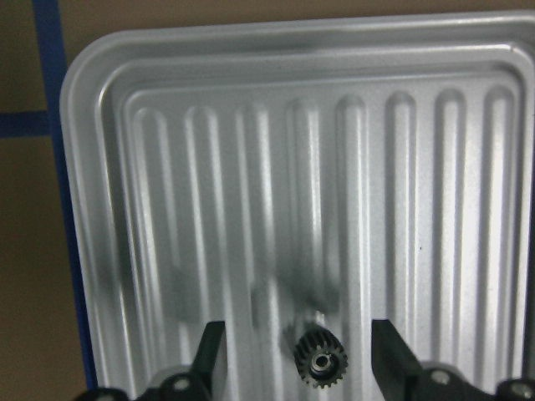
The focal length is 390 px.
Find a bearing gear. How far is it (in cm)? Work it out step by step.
Location: (320, 357)
Edges: (297, 369), (342, 347)
Span in the image = √((342 − 297)² + (369 − 347)²) = 50 px
Physical span ≈ 2.1 cm
Distance = focal length × physical span ÷ span in the image = 390 × 2.1 ÷ 50 = 16.4 cm
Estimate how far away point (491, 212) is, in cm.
16.5
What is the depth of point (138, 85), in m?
0.152
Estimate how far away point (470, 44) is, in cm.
15.3
